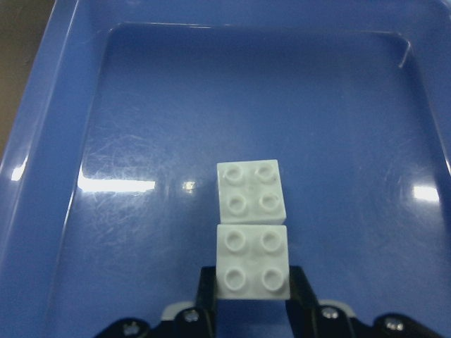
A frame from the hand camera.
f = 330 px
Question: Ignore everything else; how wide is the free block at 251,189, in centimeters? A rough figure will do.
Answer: Somewhere near 3 cm.

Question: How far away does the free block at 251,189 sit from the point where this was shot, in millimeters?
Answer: The camera is 164 mm from the free block at 251,189.

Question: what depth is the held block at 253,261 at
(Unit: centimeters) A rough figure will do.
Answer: Approximately 14 cm.

